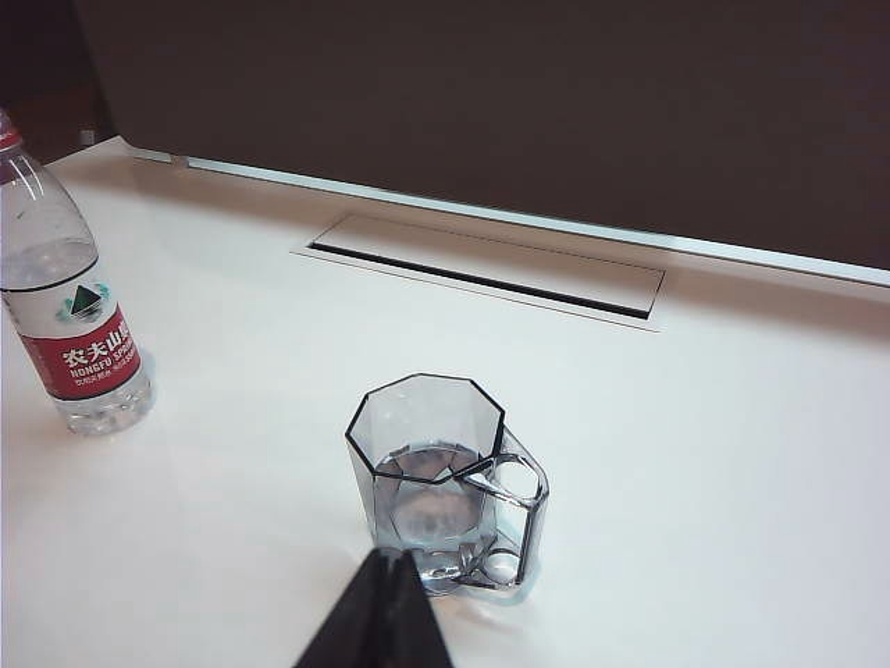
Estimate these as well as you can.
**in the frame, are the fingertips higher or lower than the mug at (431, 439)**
lower

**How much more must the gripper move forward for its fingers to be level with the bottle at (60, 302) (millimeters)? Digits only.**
286

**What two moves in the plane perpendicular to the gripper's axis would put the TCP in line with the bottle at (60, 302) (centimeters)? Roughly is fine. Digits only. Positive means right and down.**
[-25, 11]

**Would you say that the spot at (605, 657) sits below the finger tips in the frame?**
yes

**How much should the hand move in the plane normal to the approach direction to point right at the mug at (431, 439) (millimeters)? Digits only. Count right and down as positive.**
[-8, 169]

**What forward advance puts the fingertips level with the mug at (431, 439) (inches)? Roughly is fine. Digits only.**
9

